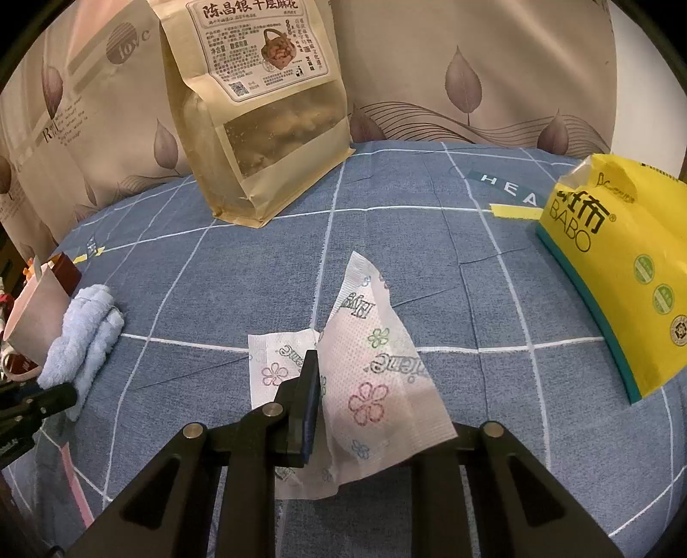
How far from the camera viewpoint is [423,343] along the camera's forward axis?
0.13 metres

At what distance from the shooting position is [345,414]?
0.08m

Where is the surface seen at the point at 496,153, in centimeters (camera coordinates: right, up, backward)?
(19.3, 17.3, -25.4)

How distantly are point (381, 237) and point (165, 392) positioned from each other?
0.17 meters

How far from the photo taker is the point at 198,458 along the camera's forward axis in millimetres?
53

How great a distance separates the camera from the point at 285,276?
0.17 metres

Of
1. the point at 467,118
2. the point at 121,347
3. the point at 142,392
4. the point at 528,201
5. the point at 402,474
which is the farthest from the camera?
the point at 467,118

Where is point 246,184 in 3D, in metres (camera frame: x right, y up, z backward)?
(-0.074, 0.083, -0.184)

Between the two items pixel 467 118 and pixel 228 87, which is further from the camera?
pixel 467 118

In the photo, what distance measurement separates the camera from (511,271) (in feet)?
0.48

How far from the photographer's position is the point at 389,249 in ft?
0.56

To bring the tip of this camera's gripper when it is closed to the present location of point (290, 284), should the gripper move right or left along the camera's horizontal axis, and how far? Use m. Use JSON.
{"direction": "left", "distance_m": 0.033}

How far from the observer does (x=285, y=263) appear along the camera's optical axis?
177mm

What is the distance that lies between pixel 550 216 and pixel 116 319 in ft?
1.10

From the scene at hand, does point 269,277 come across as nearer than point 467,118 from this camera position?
Yes

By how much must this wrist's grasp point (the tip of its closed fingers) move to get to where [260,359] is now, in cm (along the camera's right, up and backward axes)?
(-4.4, 0.1, -0.2)

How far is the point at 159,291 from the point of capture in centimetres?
18.2

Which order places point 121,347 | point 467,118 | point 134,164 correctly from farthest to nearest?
1. point 134,164
2. point 467,118
3. point 121,347

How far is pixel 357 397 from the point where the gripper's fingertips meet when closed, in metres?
0.05

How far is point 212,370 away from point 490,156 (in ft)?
1.14

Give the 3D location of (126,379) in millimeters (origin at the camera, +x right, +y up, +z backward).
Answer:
(-151, -61, -131)

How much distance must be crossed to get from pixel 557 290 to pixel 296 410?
6.68 inches

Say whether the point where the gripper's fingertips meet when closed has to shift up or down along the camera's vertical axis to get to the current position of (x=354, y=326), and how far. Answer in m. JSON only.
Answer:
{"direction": "up", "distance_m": 0.024}

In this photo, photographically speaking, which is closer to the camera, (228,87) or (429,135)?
(228,87)

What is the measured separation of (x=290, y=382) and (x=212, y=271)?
128mm

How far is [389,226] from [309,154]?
4.46 inches

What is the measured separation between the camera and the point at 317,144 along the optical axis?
0.756ft
